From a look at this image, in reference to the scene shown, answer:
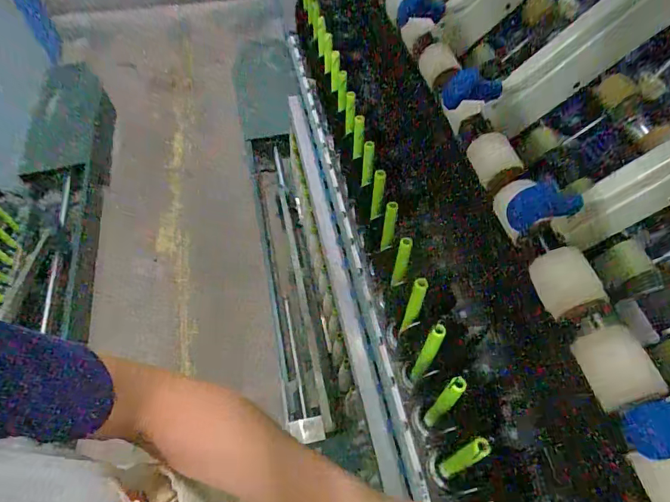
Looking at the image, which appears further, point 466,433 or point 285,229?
point 285,229

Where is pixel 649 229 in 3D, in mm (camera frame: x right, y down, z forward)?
(241, -17, 318)

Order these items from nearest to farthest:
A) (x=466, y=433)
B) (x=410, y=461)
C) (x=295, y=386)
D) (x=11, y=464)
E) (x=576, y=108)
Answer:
1. (x=11, y=464)
2. (x=576, y=108)
3. (x=466, y=433)
4. (x=410, y=461)
5. (x=295, y=386)

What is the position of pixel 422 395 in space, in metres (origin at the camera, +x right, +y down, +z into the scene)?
(0.128, 0.211, 0.618)

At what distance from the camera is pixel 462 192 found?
489mm

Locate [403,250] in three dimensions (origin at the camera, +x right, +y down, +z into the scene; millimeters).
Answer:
(101, -1, 625)

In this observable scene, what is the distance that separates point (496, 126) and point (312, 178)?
0.819 meters

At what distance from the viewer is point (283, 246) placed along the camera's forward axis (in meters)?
1.389

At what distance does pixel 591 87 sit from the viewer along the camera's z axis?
1.232 feet

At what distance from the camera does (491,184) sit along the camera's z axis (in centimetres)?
45.5

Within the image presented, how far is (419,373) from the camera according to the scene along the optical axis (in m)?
0.610

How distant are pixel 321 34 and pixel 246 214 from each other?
30.38 inches

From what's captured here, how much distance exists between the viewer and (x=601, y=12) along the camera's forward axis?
1.075 ft

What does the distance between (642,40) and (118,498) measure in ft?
1.726

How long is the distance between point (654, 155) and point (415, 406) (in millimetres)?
476

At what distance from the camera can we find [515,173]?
45.6 cm

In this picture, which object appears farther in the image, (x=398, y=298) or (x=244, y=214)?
(x=244, y=214)

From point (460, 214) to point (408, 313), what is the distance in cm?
18.8

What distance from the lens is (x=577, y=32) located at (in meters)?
0.337

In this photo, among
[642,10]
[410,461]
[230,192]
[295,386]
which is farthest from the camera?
[230,192]

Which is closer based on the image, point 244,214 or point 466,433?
point 466,433

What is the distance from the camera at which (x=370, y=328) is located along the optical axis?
0.780m

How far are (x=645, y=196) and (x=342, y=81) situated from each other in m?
0.645
